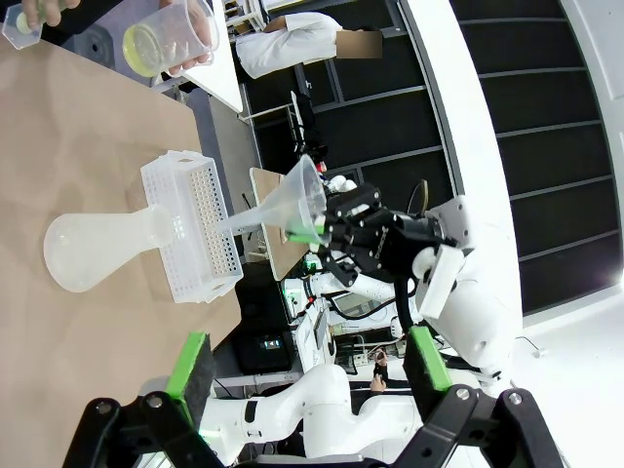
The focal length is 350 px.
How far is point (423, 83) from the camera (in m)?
4.253
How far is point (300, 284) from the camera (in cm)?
193.9
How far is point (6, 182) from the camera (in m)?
0.300
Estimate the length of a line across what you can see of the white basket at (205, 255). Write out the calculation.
Real span ≈ 29.1 cm
Edge pixels: (173, 151), (211, 301)
Apparent span = √((211 - 173)² + (301 - 151)²) = 155 px
